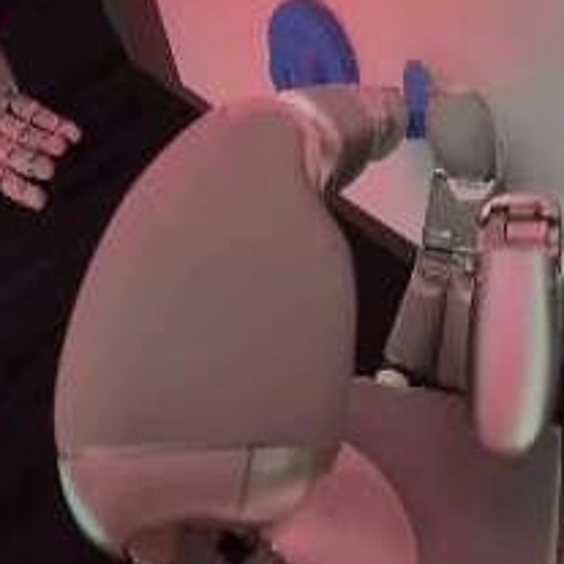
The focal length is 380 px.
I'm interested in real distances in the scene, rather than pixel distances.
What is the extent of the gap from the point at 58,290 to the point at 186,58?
22.37 inches

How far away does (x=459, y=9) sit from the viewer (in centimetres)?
10.1

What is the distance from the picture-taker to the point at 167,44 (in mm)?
356

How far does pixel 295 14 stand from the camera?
0.515 ft

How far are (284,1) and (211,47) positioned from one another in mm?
130

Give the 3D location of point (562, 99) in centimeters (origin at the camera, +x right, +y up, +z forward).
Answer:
(9.2, 4.5, 9.1)

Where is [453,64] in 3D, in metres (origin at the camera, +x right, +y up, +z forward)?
(0.063, 0.064, 0.117)

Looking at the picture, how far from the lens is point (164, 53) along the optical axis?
1.232ft

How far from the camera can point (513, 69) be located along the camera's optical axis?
9.9cm

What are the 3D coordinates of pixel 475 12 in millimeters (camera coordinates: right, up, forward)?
(64, 71, 97)

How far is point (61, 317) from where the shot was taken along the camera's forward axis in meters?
0.679

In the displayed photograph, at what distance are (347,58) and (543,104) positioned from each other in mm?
89

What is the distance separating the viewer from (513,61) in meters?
0.097

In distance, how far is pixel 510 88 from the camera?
0.104 m

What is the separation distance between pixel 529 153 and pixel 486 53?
0.119 feet

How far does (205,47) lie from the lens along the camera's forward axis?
28.1cm
